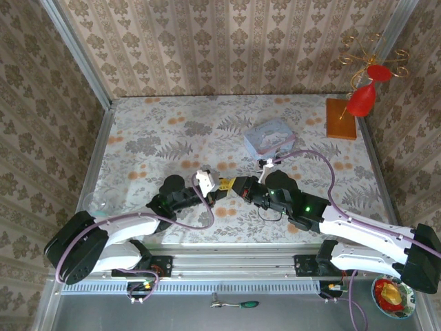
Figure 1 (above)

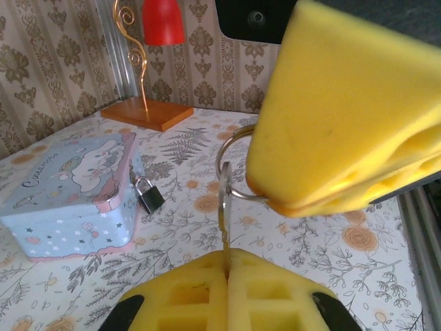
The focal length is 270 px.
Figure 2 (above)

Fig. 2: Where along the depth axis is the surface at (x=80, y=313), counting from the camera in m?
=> 0.261 metres
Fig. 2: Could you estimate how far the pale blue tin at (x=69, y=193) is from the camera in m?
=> 0.297 metres
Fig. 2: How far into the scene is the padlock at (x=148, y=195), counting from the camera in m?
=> 0.376 metres
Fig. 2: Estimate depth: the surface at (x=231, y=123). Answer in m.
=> 0.626 metres
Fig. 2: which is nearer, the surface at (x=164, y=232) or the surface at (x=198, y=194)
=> the surface at (x=164, y=232)
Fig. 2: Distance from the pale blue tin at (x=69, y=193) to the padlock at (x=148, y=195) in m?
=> 0.104 metres
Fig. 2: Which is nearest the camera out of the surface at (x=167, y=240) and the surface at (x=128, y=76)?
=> the surface at (x=167, y=240)
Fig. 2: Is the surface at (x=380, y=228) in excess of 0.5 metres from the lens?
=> no
